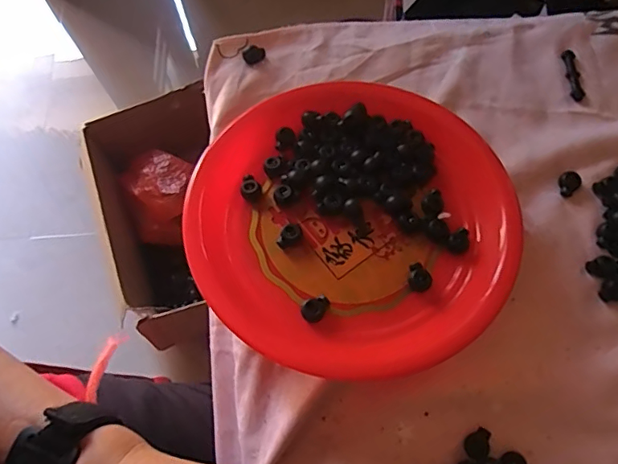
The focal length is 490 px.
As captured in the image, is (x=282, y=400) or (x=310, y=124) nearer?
(x=282, y=400)

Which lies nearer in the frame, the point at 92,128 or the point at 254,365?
the point at 254,365

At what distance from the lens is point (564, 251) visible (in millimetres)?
414

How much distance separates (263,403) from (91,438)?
0.138 m

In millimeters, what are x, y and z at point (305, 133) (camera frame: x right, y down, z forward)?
(-3, -88, 438)

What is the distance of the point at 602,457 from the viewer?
1.193 feet

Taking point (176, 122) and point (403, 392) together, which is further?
point (176, 122)

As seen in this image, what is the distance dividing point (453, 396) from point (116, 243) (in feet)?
2.270

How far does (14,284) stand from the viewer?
3.076ft

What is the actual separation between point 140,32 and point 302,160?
1.127m

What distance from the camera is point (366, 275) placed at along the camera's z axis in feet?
1.280

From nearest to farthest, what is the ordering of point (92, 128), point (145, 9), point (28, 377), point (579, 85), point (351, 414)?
point (28, 377)
point (351, 414)
point (579, 85)
point (92, 128)
point (145, 9)

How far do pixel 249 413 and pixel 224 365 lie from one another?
0.187ft

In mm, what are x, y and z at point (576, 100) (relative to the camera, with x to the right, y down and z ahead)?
(254, -125, 467)

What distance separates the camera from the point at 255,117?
0.440 metres

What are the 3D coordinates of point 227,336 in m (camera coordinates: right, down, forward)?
(-0.070, 0.089, 0.422)

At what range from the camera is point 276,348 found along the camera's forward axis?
0.346 metres

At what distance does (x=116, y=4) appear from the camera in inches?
49.28

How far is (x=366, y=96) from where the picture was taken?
1.471ft

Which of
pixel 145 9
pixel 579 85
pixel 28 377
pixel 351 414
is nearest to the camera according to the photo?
pixel 28 377

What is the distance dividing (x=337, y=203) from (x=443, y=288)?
10.8cm

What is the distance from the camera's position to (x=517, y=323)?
1.309 feet

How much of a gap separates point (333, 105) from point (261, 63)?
0.093 metres
